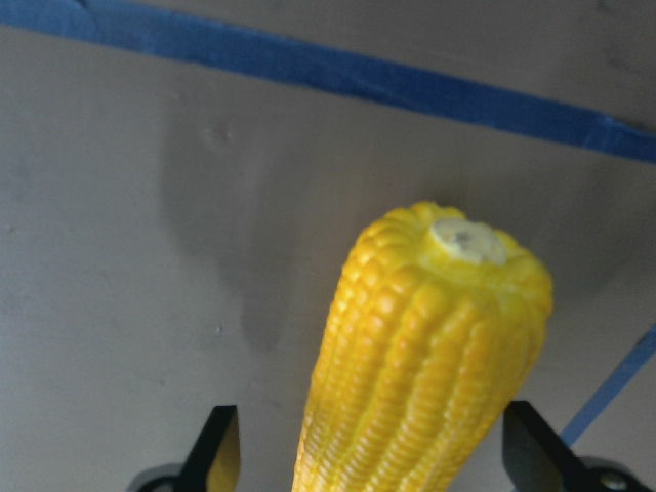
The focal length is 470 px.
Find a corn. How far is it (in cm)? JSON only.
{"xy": [441, 310], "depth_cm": 9.7}
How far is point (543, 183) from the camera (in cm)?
12.9
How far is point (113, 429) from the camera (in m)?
0.180
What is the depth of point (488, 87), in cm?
11.2
